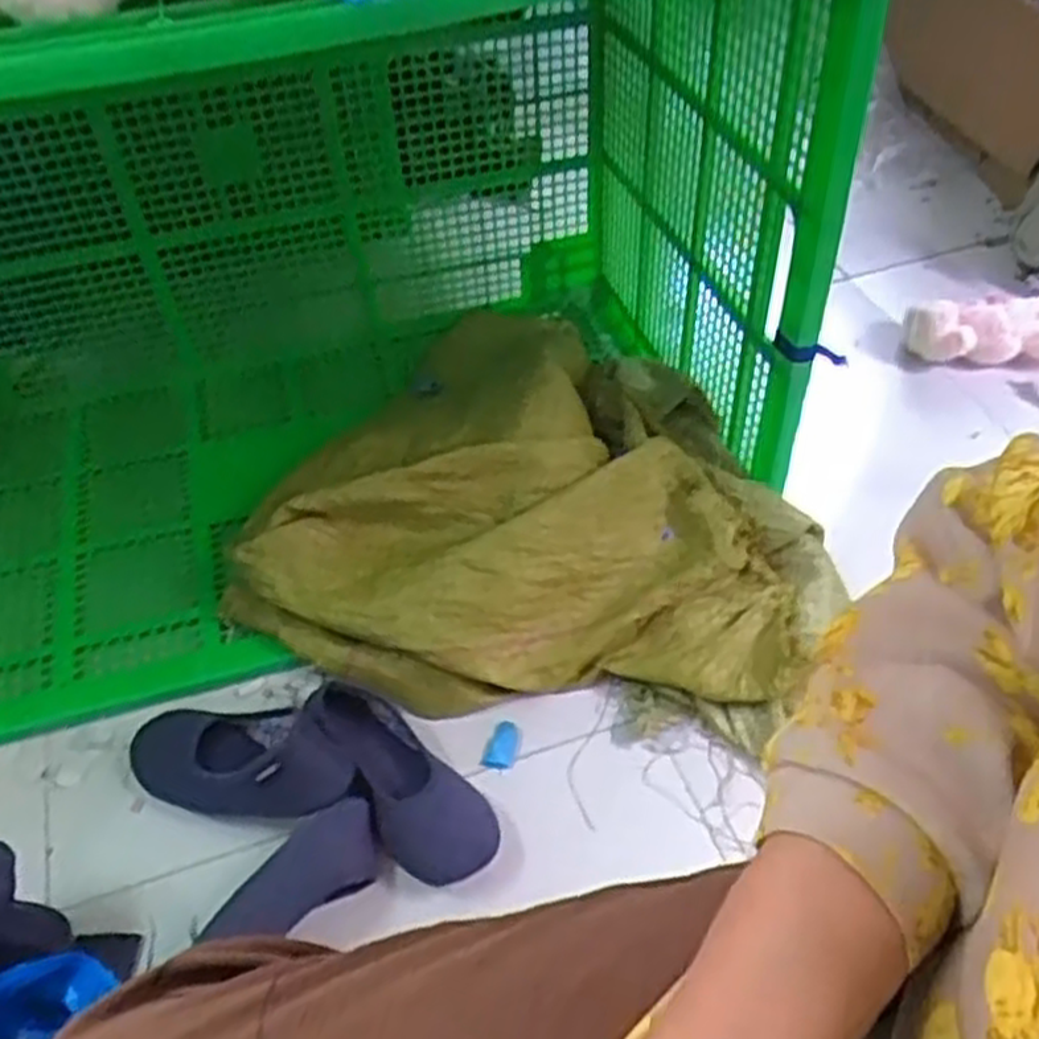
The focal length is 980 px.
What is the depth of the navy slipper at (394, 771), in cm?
94.3
